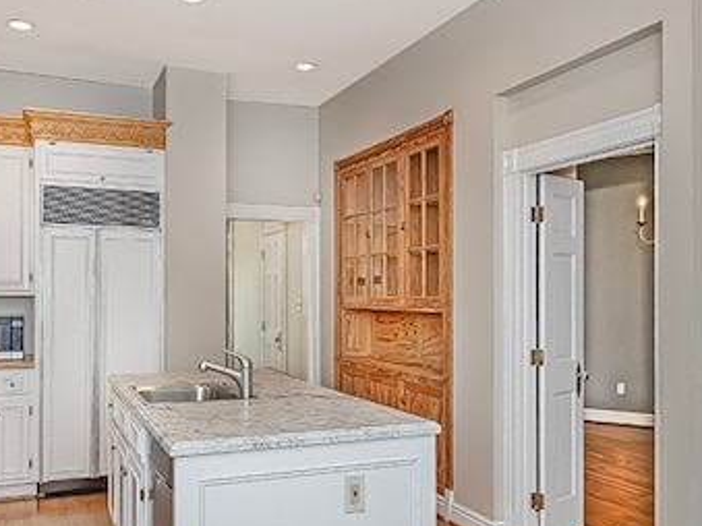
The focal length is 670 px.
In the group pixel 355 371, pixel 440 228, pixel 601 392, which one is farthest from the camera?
pixel 601 392

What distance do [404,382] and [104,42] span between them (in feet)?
10.0

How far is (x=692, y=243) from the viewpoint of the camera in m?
2.76

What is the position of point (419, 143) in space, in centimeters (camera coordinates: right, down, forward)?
(43, -78, 454)

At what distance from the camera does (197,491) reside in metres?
2.02

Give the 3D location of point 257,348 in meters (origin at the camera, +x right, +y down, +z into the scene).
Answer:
(-1.03, 0.94, 7.21)

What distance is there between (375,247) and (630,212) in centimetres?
346

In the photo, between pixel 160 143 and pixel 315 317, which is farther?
pixel 315 317

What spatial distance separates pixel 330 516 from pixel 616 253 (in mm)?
5974

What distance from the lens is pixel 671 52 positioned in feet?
9.35

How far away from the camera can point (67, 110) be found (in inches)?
195

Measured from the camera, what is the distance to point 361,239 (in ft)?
17.5

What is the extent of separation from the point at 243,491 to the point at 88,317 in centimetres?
286

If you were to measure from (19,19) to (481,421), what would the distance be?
143 inches

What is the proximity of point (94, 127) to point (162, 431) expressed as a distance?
123 inches

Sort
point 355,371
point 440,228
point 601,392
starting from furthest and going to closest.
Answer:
1. point 601,392
2. point 355,371
3. point 440,228

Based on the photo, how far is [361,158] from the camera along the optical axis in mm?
5271

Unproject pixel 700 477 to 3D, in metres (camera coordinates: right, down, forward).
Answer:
(1.33, 0.83, 2.73)

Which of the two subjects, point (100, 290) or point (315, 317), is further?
point (315, 317)

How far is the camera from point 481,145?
3967 millimetres

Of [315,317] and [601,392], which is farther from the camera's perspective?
[601,392]

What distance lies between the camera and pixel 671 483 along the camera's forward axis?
9.17 feet

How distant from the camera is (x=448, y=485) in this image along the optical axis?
166 inches
